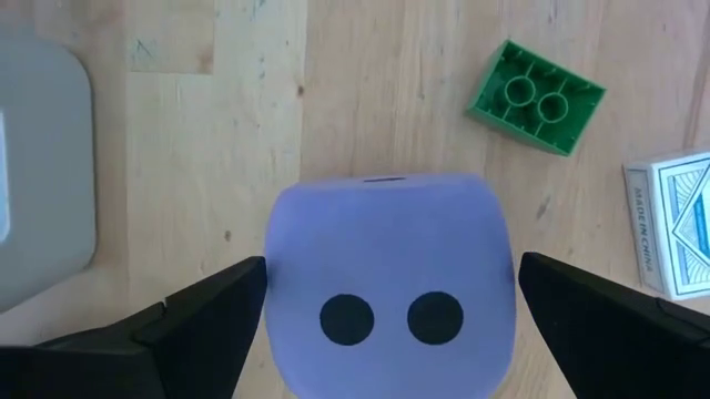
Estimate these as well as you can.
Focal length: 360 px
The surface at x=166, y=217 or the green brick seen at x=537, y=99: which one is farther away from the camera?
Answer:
the surface at x=166, y=217
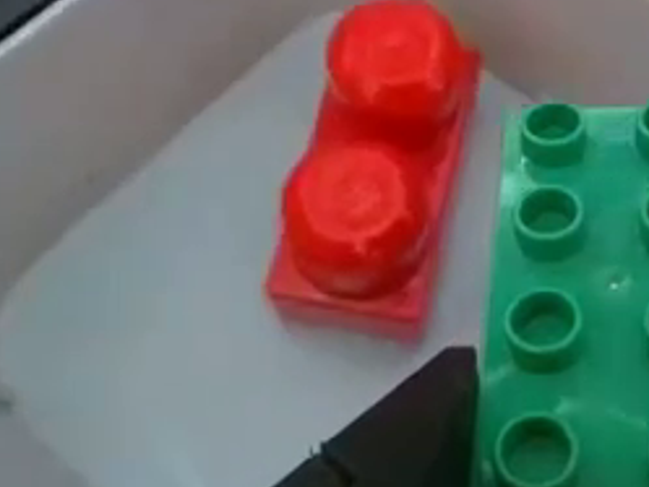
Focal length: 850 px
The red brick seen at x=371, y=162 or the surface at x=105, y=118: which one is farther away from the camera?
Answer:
the surface at x=105, y=118
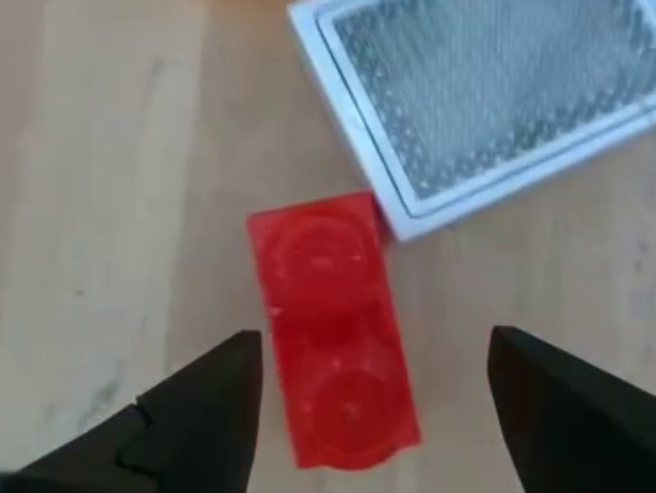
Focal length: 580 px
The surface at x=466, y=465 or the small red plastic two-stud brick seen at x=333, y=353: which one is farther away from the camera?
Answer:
the surface at x=466, y=465
